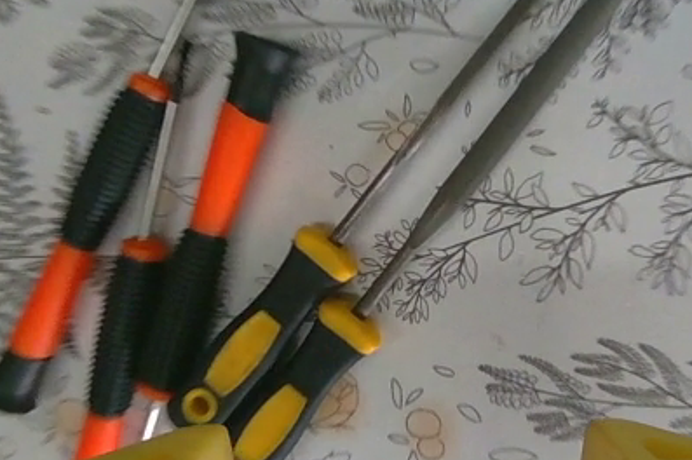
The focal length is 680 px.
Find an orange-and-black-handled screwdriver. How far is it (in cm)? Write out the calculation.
Pixel: (138, 270)
Edge pixels: (123, 248), (165, 258)
Apparent size = sqrt((165 - 123)^2 + (258 - 248)^2) = 43 px
Actual size: about 1.0 cm
Distance = focal length * actual size / apparent size = 680 * 1.0 / 43 = 15.8 cm
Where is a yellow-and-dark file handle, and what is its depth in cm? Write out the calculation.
Pixel: (319, 265)
Edge pixels: (175, 422), (335, 242)
Apparent size = sqrt((335 - 175)^2 + (422 - 242)^2) = 241 px
Actual size: about 6.0 cm
Distance = focal length * actual size / apparent size = 680 * 6.0 / 241 = 16.9 cm
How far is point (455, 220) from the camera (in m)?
0.163
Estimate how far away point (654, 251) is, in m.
0.156
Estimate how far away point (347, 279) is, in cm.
16.0
